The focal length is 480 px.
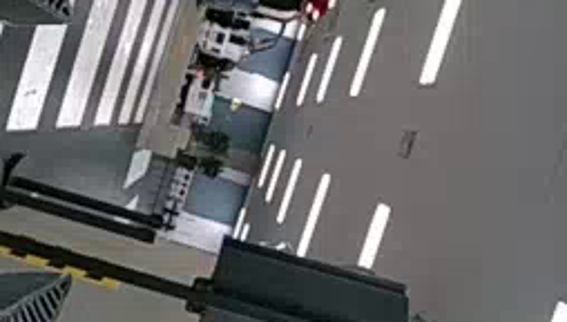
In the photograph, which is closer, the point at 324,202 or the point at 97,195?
the point at 97,195

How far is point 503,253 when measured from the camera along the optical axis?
2544mm

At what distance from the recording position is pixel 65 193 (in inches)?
93.10

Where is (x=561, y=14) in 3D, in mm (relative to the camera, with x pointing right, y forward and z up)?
(1469, 2665, 781)

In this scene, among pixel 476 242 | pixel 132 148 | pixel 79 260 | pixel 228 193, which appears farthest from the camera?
pixel 228 193

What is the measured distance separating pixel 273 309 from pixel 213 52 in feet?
19.233

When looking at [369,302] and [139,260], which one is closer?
[369,302]

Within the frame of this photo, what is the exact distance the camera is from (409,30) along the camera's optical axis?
15.857ft

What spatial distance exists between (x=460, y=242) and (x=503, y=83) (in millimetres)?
984

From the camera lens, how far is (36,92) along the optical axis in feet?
7.536

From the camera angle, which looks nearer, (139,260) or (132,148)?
(139,260)

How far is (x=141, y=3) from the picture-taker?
3611mm

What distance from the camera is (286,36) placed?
345.86 inches

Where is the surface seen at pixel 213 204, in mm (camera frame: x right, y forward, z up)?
(-1293, 8743, -789)

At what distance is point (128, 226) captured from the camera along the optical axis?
2174 mm

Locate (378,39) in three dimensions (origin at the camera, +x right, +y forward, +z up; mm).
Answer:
(1096, 5730, 1429)

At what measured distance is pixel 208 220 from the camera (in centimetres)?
874.4

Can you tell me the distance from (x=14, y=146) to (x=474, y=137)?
2656mm

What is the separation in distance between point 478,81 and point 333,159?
2754 millimetres

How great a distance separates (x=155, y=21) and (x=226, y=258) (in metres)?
3.242

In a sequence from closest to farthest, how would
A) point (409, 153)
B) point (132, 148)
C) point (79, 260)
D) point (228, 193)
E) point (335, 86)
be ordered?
point (79, 260) < point (409, 153) < point (132, 148) < point (335, 86) < point (228, 193)

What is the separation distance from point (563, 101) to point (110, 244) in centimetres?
232.4

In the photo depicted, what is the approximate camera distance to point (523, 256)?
2.403 m
